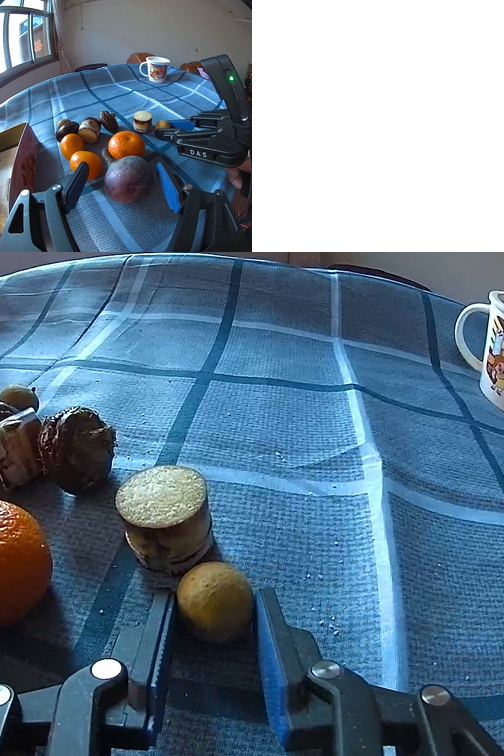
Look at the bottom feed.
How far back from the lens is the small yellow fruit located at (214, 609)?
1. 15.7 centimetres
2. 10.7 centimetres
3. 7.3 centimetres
2
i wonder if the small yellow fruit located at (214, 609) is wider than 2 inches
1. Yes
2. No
2
